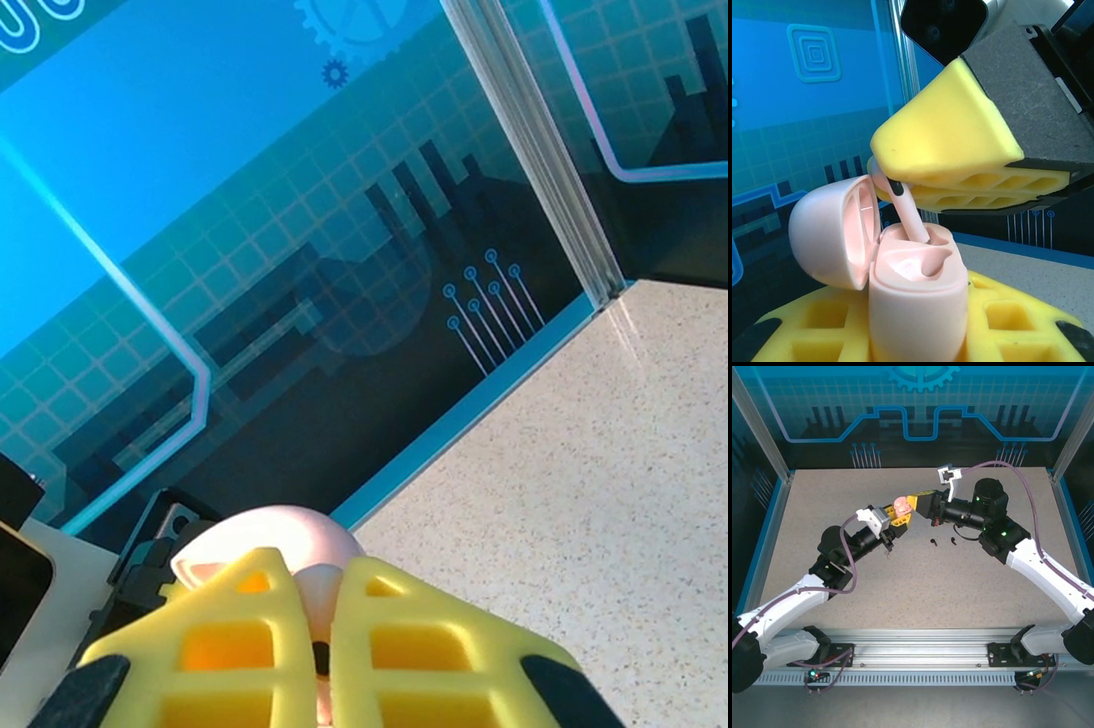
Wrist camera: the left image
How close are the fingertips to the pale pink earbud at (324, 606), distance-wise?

About 0.7 inches from the pale pink earbud at (324, 606).

